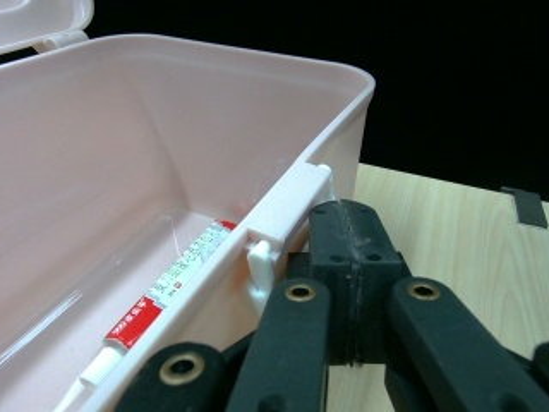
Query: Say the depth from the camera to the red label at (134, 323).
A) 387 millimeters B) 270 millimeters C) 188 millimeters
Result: C
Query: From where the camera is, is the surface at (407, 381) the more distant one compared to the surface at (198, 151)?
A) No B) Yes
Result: A
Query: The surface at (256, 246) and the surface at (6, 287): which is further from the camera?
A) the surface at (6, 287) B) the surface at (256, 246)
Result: A
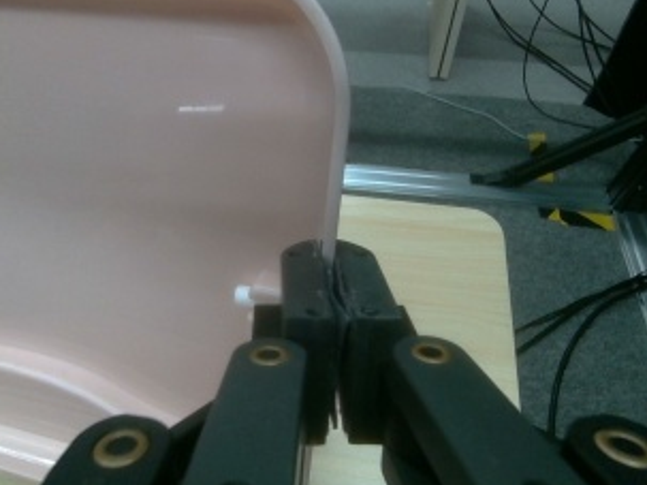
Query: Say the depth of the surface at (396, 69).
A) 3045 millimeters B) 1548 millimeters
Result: B
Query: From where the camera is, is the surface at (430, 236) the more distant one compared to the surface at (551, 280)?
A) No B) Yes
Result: A
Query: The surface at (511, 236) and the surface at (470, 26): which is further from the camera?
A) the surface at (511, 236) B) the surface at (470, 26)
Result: B
